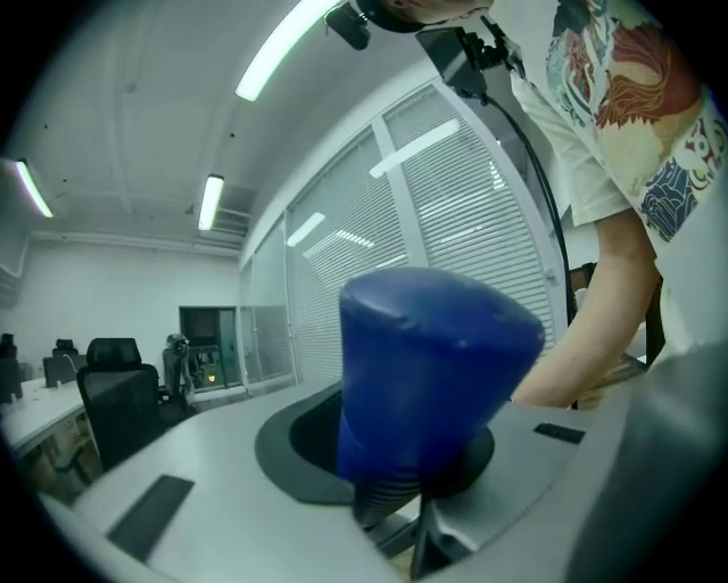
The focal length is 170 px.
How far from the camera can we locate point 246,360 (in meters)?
2.92

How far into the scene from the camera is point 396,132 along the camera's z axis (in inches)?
32.69

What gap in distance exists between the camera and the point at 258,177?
2516mm

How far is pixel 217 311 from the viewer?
3162 millimetres

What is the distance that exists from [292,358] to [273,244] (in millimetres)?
1364

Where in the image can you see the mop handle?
(438, 366)

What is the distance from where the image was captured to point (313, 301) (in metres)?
1.29

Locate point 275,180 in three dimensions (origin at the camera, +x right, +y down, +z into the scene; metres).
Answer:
(-1.376, -1.636, 2.076)

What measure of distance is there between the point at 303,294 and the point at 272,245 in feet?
3.41

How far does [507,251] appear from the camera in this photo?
0.52m

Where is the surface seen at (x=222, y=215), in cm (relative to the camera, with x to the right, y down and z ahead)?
(-297.1, -153.9, 267.1)

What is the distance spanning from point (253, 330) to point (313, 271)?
2.02m

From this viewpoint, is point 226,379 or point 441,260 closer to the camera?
point 441,260

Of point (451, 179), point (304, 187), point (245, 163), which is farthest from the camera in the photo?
point (245, 163)

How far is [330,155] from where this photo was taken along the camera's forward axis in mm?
1199

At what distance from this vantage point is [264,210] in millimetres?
2281

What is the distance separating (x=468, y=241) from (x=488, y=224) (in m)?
0.10

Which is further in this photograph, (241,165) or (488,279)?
(241,165)
